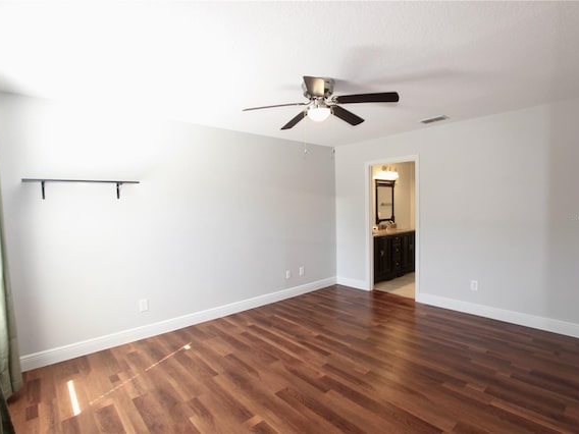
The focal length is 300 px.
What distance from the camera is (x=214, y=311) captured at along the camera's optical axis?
12.5ft

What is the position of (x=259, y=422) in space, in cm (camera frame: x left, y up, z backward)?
(20, -136, -201)

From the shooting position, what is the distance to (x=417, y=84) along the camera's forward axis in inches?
101

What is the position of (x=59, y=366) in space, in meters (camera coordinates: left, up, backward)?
(2.08, -1.35, -2.69)

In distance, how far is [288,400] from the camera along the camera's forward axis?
2221 mm

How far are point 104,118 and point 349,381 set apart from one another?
10.8 feet

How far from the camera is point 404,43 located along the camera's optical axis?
6.29ft

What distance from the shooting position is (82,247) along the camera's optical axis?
2855 millimetres

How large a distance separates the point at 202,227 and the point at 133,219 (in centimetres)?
79

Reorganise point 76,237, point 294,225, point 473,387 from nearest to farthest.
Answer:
point 473,387 → point 76,237 → point 294,225

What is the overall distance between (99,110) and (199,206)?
1393mm

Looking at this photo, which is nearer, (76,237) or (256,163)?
(76,237)

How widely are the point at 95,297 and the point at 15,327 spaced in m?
0.69

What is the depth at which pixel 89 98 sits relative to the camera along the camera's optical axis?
268 cm

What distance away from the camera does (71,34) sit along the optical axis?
1717 millimetres

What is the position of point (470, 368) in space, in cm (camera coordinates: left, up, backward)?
(-154, -129, -264)

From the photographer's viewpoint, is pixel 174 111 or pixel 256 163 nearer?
pixel 174 111

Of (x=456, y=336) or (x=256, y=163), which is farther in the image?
(x=256, y=163)

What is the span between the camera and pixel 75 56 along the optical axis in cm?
196

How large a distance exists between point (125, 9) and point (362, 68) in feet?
5.05

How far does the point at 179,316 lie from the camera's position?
3.52 m

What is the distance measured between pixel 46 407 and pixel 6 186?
1779 millimetres

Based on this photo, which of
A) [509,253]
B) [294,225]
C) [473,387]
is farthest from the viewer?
[294,225]
